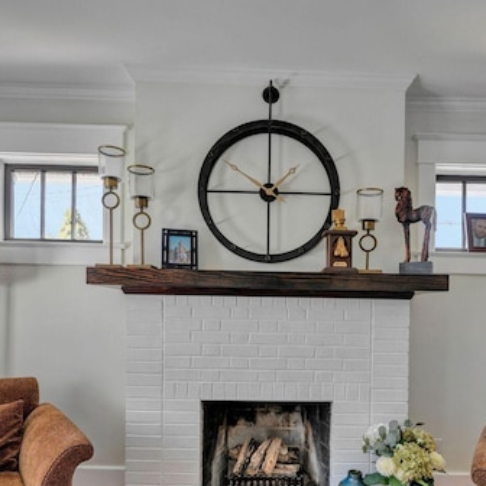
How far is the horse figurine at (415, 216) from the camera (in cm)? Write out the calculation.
Edges: (406, 187), (409, 262)
Real span ≈ 38.8 cm
Apparent span = √((409 − 406)² + (262 − 187)²) = 75 px
Focal length ≈ 460 px
Distance from the camera = focal length × real span / apparent span = 460 × 38.8 / 75 = 238.0 cm
